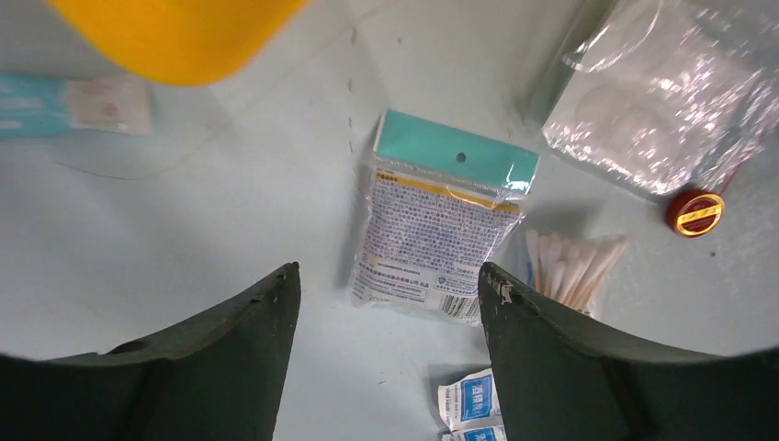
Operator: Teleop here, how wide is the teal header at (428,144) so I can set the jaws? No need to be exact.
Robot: 2 cm.
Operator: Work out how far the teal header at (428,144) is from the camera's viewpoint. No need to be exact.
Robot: 18 cm.
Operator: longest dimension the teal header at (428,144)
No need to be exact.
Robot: 8 cm.
